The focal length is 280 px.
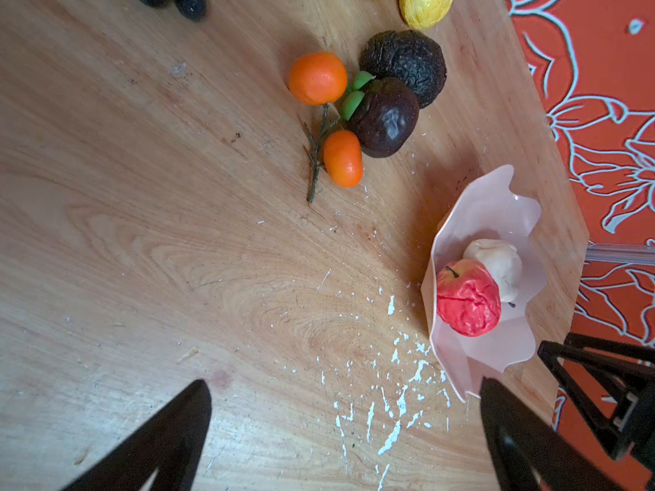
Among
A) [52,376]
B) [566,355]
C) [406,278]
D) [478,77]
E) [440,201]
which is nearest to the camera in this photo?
[52,376]

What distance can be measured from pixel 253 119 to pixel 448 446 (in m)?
0.44

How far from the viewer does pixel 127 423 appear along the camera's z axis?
178 mm

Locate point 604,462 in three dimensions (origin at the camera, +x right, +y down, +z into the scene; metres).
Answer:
(0.602, 0.442, 0.576)

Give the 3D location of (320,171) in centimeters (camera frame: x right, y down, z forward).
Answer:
(-0.5, -6.1, 24.0)

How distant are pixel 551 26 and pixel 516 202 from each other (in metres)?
0.30

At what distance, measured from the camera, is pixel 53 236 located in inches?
6.09

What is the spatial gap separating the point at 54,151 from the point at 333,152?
0.16 metres

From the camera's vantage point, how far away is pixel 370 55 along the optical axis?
23.4 centimetres

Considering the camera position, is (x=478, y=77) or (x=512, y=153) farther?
(x=512, y=153)

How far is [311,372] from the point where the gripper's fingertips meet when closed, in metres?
0.16

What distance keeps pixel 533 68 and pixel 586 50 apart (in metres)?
0.07

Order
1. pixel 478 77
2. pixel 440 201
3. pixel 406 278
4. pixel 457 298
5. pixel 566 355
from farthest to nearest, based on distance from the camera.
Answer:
1. pixel 478 77
2. pixel 440 201
3. pixel 406 278
4. pixel 457 298
5. pixel 566 355

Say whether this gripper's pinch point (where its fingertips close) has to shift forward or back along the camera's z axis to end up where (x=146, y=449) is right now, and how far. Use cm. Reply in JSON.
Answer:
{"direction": "back", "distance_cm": 2.6}

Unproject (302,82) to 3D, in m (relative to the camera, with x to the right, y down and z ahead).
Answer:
(-0.017, -0.107, 0.192)

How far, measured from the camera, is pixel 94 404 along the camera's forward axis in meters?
0.17

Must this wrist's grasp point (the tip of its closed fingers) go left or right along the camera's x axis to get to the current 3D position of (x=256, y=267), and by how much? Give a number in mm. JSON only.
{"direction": "left", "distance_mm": 59}

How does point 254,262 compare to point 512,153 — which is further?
point 512,153

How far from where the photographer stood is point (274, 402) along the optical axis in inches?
9.05

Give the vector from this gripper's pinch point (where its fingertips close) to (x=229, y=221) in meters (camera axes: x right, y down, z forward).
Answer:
(-0.075, -0.065, 0.107)

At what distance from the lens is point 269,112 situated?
0.21m

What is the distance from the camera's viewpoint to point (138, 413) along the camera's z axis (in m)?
0.18

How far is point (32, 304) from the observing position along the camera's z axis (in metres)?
0.15

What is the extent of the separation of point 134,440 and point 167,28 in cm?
20.7

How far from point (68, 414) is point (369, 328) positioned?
8.72 inches

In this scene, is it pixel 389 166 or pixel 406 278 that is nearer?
pixel 389 166

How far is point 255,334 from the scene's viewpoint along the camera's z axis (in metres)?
0.22
